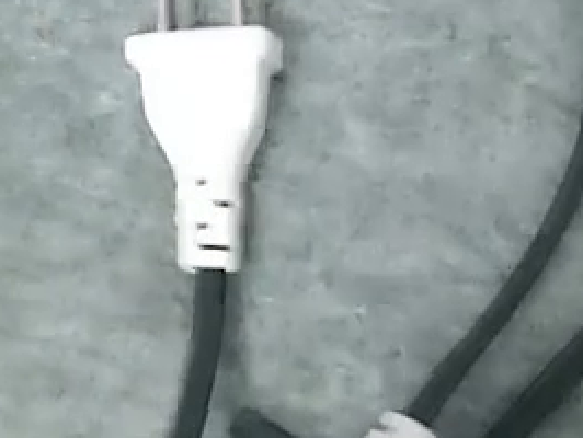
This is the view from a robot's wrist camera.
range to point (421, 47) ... 172 millimeters
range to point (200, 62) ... 166 millimeters
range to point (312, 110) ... 173 millimeters
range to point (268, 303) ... 166 millimeters
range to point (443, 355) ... 158 millimeters
